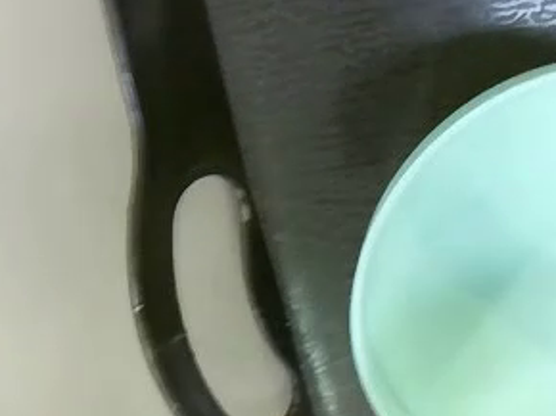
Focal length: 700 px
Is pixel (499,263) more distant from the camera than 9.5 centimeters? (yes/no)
Yes
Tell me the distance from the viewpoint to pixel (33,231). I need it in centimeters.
~20.6 centimeters
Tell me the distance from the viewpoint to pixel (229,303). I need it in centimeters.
~20.8 centimeters
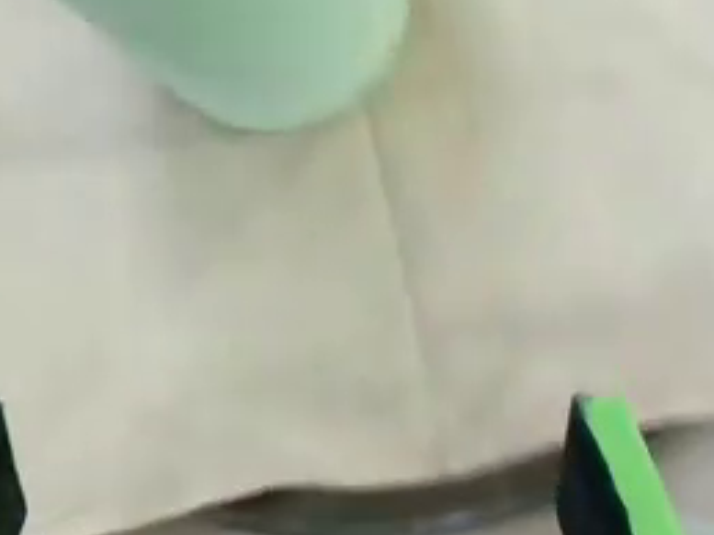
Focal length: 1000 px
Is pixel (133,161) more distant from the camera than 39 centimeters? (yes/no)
No
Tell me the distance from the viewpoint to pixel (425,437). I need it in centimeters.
~21.6 centimeters
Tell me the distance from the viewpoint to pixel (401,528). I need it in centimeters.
~18.9 centimeters
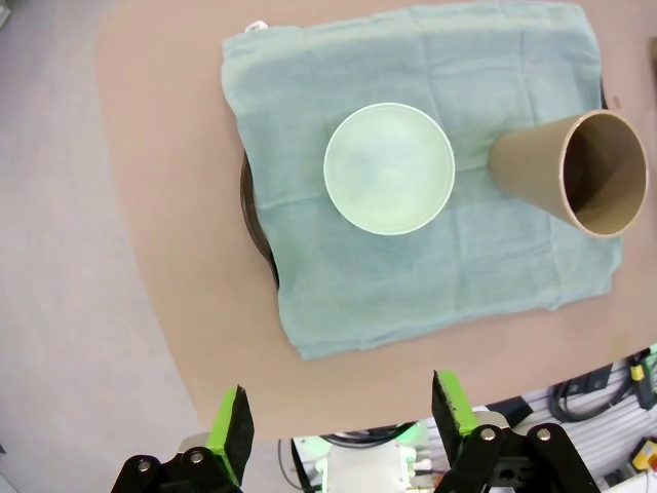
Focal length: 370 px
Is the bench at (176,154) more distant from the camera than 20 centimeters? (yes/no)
Yes
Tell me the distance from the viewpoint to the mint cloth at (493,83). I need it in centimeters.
~33.3 centimeters
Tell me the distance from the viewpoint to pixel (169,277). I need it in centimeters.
~39.2 centimeters
